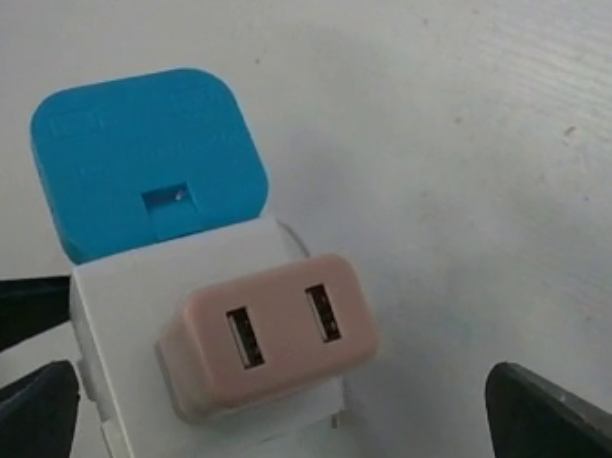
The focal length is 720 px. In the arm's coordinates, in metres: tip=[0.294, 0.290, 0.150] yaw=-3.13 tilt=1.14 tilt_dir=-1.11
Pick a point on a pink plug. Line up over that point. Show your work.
Pink plug: at (270, 332)
Going straight down, the gripper lands at: (285, 380)
Gap right in the picture ≈ -0.004 m
Gap up in the picture ≈ 0.010 m
Picture right, in the arm's axes = (cos(yaw), sin(yaw)) = (cos(-3.13), sin(-3.13)) = (-1.000, -0.012)
Picture up, in the arm's axes = (-sin(yaw), cos(yaw)) = (0.012, -1.000)
Move = gap right × picture right + gap up × picture up = -0.004 × (-1.000, -0.012) + 0.010 × (0.012, -1.000) = (0.004, -0.010) m
New position = tip + move = (0.294, 0.290) + (0.004, -0.010) = (0.298, 0.280) m
Length of the move = √(0.004² + (-0.010)²) = 0.011 m
Lined up before the move (within 0.02 m)? 0.011 < 0.02, so yes
